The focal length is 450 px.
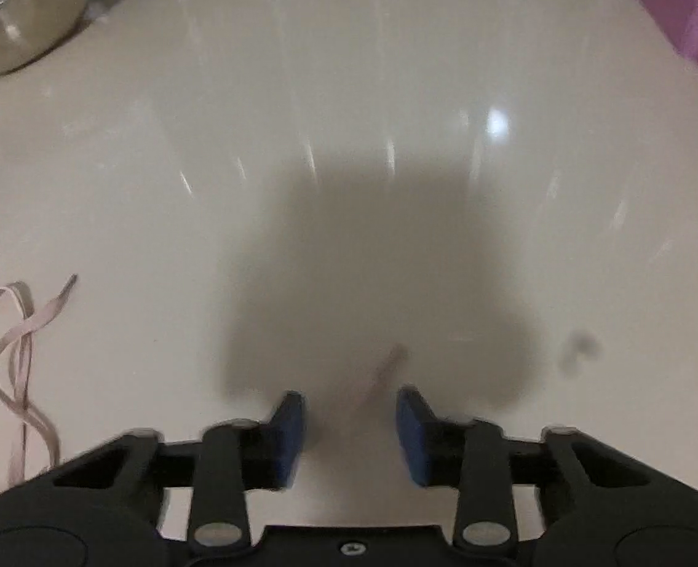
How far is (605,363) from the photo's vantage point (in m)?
0.185

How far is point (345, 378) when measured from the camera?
0.633ft

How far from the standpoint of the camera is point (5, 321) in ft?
0.735

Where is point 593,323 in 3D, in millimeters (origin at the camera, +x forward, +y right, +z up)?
(196, 117, -18)

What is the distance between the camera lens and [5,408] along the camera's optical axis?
19.3cm

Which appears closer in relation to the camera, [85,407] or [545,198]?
[85,407]

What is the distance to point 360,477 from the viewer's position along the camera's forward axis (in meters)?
0.169

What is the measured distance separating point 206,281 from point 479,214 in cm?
14.7

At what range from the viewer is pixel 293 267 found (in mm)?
226

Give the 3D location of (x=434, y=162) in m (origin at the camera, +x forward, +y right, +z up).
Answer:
(0.260, 0.050, 0.072)

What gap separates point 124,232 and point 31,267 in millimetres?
75

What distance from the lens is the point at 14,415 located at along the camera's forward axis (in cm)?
19.1

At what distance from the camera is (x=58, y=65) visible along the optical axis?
0.414 m

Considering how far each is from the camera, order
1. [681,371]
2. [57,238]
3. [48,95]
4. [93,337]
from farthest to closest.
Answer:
[48,95], [57,238], [93,337], [681,371]

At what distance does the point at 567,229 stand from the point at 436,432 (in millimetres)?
178

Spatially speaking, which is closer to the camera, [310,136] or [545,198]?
[545,198]

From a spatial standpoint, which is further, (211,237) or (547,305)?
(211,237)

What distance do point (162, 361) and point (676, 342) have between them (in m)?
0.254

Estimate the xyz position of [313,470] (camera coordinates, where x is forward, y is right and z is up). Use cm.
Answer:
(17.3, -1.4, -7.5)

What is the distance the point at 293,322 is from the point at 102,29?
19.89 inches

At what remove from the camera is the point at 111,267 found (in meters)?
0.238

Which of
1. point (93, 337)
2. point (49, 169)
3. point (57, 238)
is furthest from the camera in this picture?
point (49, 169)

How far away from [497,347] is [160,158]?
24.1 cm
